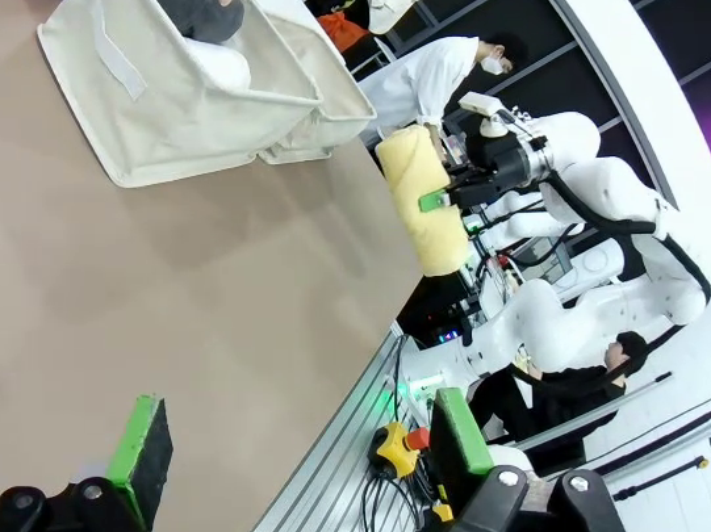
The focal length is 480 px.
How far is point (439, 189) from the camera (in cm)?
61.0
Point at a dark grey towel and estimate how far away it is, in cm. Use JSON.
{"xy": [187, 1], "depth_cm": 46.2}
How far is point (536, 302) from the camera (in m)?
0.902
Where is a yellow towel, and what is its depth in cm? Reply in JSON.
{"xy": [413, 163], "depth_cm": 60.2}
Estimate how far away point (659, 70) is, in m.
2.838
